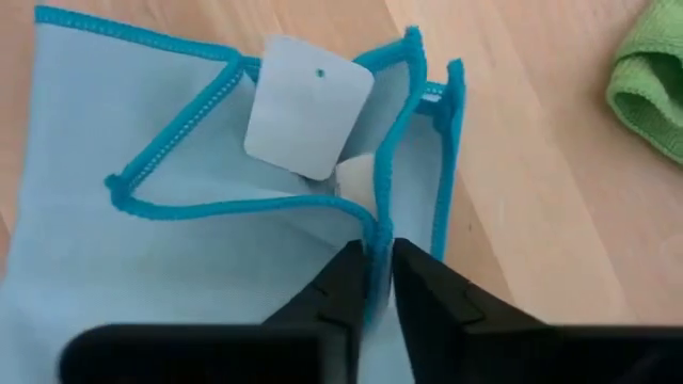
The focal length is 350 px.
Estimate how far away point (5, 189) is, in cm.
14.5
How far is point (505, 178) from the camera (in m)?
0.15
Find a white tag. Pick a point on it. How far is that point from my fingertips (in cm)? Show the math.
Where the fingertips would meet: pixel (376, 252), depth ≈ 10.9 cm
White tag: pixel (307, 105), depth ≈ 11.9 cm
Forward = object depth − fingertip depth = 11.9 − 10.9 = 1.0 cm
Right of the fingertips ≈ -2.2 cm
Down from the fingertips ≈ -4.9 cm
Straight-line distance = √(forward² + right² + down²) = √(1.0² + (-2.2)² + (-4.9)²) = 5.5 cm
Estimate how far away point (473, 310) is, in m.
0.06
